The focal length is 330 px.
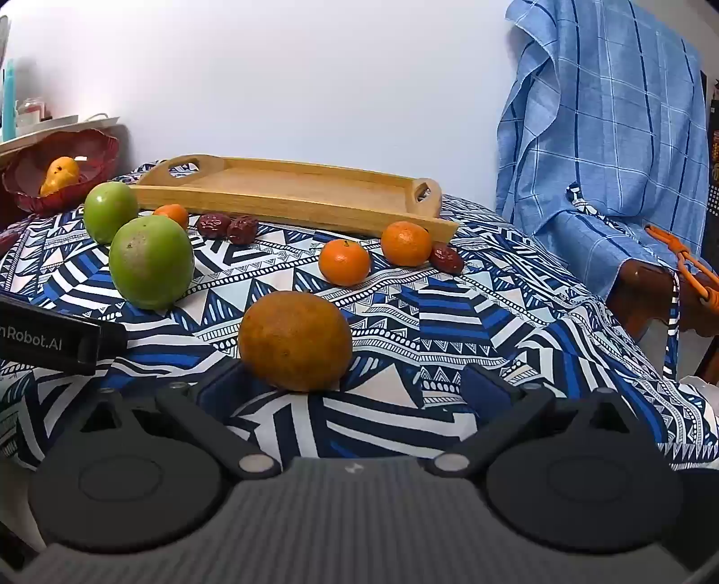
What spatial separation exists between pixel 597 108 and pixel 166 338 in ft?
2.740

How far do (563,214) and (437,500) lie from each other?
24.03 inches

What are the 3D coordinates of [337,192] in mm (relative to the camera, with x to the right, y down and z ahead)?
(-24, -122, 425)

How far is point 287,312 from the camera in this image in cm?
13.2

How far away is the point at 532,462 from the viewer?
2.01 inches

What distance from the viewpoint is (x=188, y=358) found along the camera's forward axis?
0.516 ft

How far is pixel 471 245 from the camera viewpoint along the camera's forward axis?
34.4 cm

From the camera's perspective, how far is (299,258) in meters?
0.255

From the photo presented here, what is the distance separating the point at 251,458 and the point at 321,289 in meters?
0.171

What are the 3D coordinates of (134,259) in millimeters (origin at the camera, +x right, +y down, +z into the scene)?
(-122, -15, 156)

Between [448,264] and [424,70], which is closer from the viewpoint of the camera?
[448,264]

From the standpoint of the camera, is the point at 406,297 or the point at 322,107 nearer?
the point at 406,297

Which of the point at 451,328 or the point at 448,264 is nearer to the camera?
the point at 451,328

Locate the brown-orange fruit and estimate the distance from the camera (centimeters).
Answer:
(295, 340), 12.7 centimeters

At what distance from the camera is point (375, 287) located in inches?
9.12

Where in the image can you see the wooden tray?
(287, 191)

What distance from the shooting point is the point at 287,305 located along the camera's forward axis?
0.135 metres

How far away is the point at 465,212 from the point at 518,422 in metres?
0.483

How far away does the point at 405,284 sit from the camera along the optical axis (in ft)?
0.801
